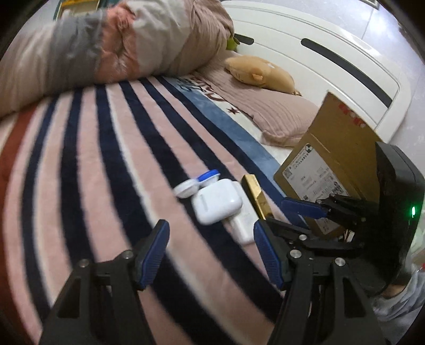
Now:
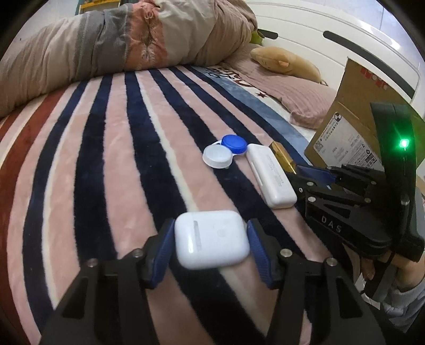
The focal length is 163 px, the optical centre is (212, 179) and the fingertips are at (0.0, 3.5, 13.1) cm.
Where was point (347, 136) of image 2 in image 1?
[316, 167]
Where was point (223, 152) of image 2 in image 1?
[195, 195]
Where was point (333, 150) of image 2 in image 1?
[301, 178]
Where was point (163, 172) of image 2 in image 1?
[139, 219]
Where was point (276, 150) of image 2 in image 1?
[250, 188]
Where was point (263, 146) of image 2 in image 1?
[234, 182]
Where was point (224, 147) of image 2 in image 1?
[196, 189]
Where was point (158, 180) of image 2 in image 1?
[135, 226]
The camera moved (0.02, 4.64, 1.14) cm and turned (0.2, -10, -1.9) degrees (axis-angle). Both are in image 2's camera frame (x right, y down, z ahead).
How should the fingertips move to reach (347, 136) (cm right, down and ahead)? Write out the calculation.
Match in image 1: (316, 167)
Lens distortion: too large to triangulate
Depth ≈ 15.3 cm
Right of the camera ≈ 17.8 cm
Down from the camera ≈ -5.7 cm
Offset = (right, down, depth) - fingertips = (17.8, -5.7, 15.3) - (0.0, 3.5, 13.1) = (17.8, -9.2, 2.2) cm
Between the fingers? no
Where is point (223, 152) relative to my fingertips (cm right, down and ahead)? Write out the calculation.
Match in image 1: (195, 195)
Lens distortion: small
Corrected for the turn = (195, 195) rotated by (-0.2, 10, 1.9) degrees = (223, 195)
Parallax in y = 195 - 152 = 43 px
Pixels from centre = 195 - 179 = 16 px
Depth = (focal length · move down - pixels from centre · move ahead) / parallax = (163 · 4.64 - 16 · 1.14) / 43 = (756.32 - 18.24) / 43 = 738.08 / 43 = 17.2 cm
Right of the camera = (x - centre x) · depth / focal length = (223 - 212) · 17.2 / 163 = 1.2 cm
Down from the camera = (y - centre y) · depth / focal length = (152 - 179) · 17.2 / 163 = -2.8 cm
Offset = (right, down, depth) - fingertips = (1.2, -2.8, 17.2) - (0.0, 3.5, 13.1) = (1.2, -6.3, 4.1) cm
Between the fingers? no
